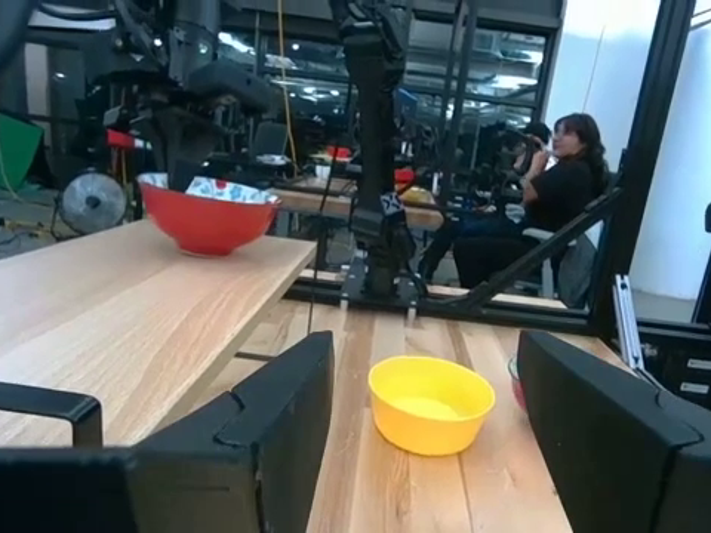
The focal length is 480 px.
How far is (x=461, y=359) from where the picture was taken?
63.1 centimetres

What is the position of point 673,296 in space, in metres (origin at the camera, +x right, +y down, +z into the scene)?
(2.289, 0.219, 3.288)

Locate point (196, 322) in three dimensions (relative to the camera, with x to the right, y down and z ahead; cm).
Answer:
(-9.3, 3.3, 28.7)

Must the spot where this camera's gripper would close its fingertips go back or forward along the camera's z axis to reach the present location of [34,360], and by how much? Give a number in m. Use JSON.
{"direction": "forward", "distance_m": 0.117}

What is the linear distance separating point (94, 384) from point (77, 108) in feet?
17.275

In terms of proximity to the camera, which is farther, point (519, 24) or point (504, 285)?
point (519, 24)

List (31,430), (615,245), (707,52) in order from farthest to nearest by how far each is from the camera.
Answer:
(707,52) → (615,245) → (31,430)

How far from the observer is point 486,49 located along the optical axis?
416.9 cm

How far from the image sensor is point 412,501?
364 millimetres

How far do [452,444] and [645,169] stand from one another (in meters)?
0.540

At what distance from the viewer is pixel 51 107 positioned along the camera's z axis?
15.172ft

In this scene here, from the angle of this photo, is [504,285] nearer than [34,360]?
No

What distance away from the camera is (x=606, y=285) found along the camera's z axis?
2.422 feet

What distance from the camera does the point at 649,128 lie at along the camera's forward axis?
0.678m

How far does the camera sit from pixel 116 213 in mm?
4303

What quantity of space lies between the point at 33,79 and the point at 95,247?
528.3cm

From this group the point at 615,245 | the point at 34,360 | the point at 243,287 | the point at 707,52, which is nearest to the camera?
the point at 34,360

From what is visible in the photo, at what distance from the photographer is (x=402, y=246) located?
2.431ft

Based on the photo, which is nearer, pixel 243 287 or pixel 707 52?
pixel 243 287

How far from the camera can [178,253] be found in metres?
0.424

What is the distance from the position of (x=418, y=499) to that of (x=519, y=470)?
0.105 metres

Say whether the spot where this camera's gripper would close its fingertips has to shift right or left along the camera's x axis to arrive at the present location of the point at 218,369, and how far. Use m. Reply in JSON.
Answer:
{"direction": "left", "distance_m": 0.088}

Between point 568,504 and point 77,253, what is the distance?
0.407 metres

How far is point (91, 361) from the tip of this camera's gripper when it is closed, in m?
0.186

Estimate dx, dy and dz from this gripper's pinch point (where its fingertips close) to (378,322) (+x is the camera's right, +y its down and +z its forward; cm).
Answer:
(1.9, 6.5, 62.3)

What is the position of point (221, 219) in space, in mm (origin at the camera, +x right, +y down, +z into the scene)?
(-104, -36, 381)

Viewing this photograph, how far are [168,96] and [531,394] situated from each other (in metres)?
0.429
